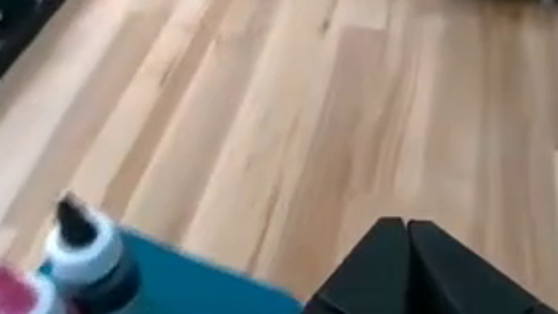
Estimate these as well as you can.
farther target (the spot at pixel (x=279, y=126), the spot at pixel (x=310, y=267))	the spot at pixel (x=279, y=126)
distant one of the spot at pixel (x=265, y=102), the spot at pixel (x=312, y=249)	the spot at pixel (x=265, y=102)
the spot at pixel (x=404, y=259) depth estimate	3.4 in
lens-to-spot at pixel (x=143, y=161) distance	17.3 in
